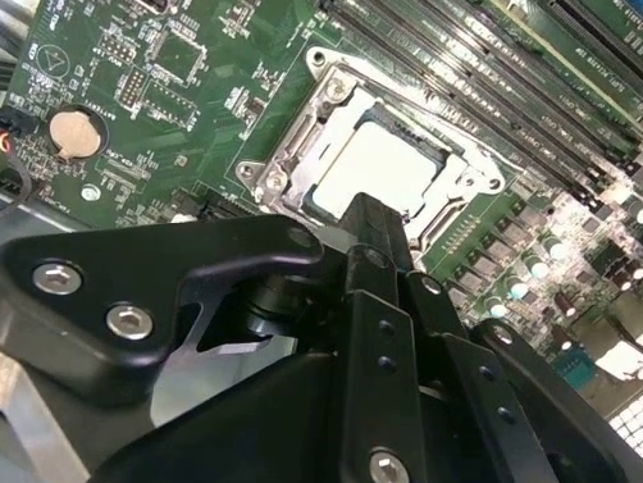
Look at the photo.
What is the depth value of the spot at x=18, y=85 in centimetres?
Roughly 20.8 cm.
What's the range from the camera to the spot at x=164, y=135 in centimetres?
Roughly 21.7 cm.
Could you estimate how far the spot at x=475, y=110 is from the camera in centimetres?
Roughly 21.1 cm.
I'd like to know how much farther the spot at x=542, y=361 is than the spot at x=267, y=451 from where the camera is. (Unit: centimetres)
Roughly 4.4 cm.
